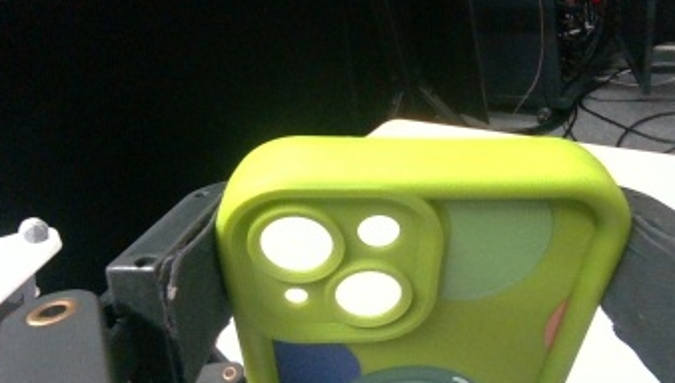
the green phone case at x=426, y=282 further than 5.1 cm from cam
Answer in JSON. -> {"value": true}
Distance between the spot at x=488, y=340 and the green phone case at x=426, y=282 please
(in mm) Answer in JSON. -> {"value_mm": 23}
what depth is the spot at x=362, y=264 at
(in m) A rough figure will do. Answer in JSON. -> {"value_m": 0.08}
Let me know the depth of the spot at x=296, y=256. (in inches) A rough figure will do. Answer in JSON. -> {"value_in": 3}
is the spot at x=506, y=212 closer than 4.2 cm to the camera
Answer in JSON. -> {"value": false}
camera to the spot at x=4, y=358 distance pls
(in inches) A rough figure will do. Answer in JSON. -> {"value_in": 2}
